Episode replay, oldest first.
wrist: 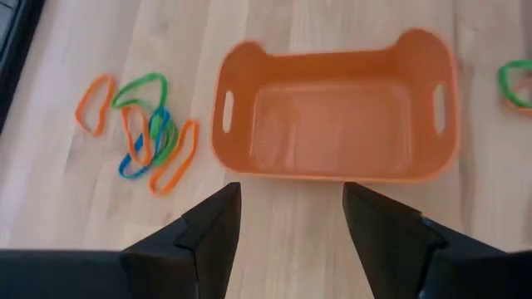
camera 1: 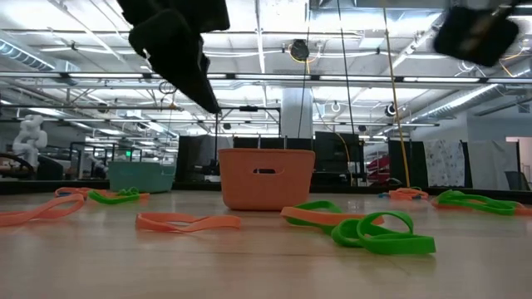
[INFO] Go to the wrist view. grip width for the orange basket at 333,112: 9.9cm.
